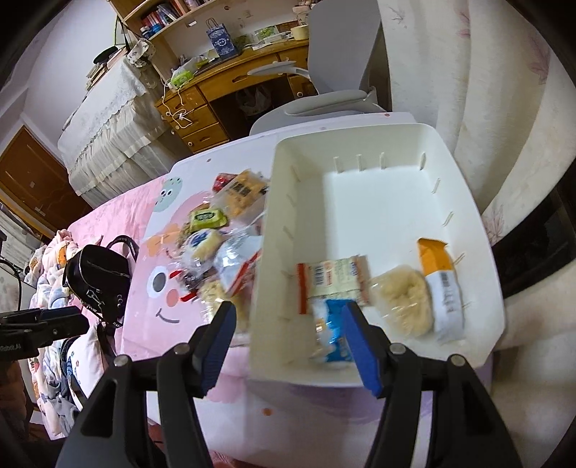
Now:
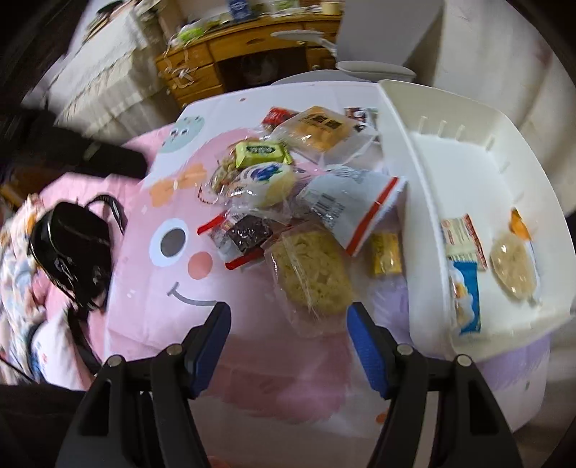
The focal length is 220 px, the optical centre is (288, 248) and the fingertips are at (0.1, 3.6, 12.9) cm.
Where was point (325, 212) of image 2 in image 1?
[218, 269]
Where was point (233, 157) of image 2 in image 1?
[189, 223]
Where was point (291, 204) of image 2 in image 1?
[210, 261]
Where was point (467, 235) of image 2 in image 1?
[349, 275]
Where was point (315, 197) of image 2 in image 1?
[217, 258]
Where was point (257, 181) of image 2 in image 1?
[191, 247]
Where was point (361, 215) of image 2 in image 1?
[236, 272]
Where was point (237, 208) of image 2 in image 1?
[182, 265]
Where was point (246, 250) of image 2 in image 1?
[191, 290]
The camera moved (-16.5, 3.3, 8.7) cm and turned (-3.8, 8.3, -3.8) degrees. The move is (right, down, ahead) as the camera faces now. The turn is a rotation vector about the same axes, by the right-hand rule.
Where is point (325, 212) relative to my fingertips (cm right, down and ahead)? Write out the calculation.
Same point in image 1: (218, 269)
Lens distortion: small
Corrected for the turn = (218, 269) rotated by (3.8, -8.3, 3.8) degrees = (180, 249)
Parallax in x = 180 − 325 = -145 px
Pixels from centre = 180 − 288 = -108 px
Depth = (focal length × move right − pixels from centre × move ahead) ÷ parallax = (220 × (-16.5) − (-108) × 8.7) ÷ (-145) = (-3630 − (-939.6)) ÷ (-145) = -2690.4 ÷ (-145) = 18.6 cm
Right of the camera = (x − centre x) × depth ÷ focal length = (325 − 288) × 18.6 ÷ 220 = 3.1 cm
Down from the camera = (y − centre y) × depth ÷ focal length = (212 − 248) × 18.6 ÷ 220 = -3.0 cm
From the fingertips = (right, down, depth) − fingertips = (3.1, -3.0, 18.6) − (0.1, 3.6, 12.9) = (3.0, -6.6, 5.7) cm
If I closed now, would that point be between the fingertips? no
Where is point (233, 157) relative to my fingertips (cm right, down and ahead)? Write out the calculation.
Same point in image 1: (189, 223)
Lens distortion: too large to triangulate
Depth by eye ≈ 26.4 cm
Right of the camera ≈ -7.2 cm
Down from the camera ≈ -11.9 cm
From the fingertips = (right, down, depth) − fingertips = (-7.2, -11.9, 26.4) − (0.1, 3.6, 12.9) = (-7.3, -15.5, 13.5) cm
If I closed now, would that point be between the fingertips? no
